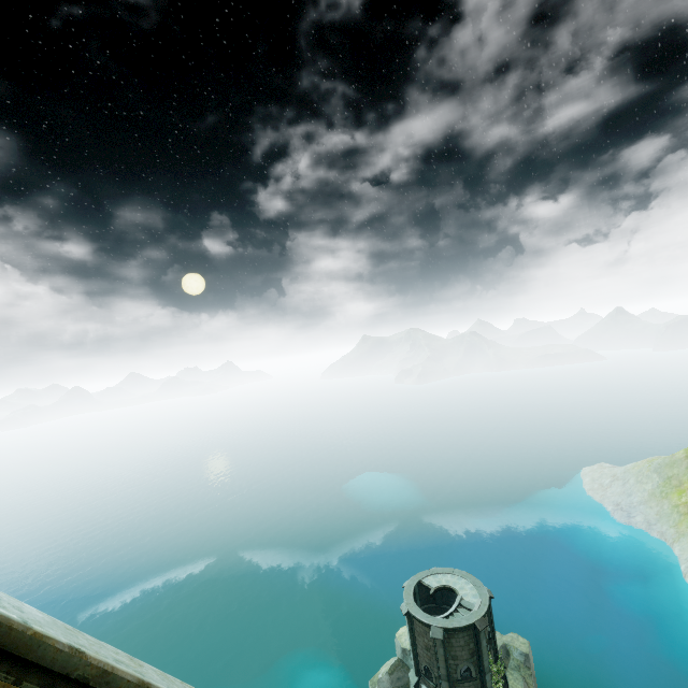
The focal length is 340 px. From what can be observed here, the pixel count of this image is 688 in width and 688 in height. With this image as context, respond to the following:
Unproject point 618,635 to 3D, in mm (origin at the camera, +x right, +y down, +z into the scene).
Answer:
(34957, 37146, 43781)

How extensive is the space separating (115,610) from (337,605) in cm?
4397

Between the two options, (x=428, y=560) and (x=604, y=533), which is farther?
(x=428, y=560)

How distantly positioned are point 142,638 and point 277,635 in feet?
83.1

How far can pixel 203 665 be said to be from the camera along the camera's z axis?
173 ft

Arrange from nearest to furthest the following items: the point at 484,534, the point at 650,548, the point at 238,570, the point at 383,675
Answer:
the point at 383,675
the point at 650,548
the point at 484,534
the point at 238,570

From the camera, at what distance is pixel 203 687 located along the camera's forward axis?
44750 millimetres

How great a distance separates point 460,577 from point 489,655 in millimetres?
5207

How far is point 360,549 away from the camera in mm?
78375

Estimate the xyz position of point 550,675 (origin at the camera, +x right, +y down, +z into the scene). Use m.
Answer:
(25.81, 41.36, 42.91)

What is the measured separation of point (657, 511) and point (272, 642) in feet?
221

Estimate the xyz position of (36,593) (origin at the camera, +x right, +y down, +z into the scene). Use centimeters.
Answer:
(-6715, 5449, 7500)

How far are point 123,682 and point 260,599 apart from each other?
78.3 m

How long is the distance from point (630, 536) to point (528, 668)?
1537 inches

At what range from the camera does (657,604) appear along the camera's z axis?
45.8 metres

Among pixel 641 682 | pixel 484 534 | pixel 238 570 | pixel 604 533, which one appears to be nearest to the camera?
pixel 641 682

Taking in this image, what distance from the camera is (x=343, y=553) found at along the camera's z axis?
7788 centimetres

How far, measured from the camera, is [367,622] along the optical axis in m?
57.6

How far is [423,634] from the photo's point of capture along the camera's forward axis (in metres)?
26.8

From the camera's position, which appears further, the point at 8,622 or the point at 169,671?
the point at 169,671

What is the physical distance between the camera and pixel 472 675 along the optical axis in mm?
25531

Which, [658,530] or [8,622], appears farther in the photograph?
[658,530]

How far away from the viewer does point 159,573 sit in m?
76.0
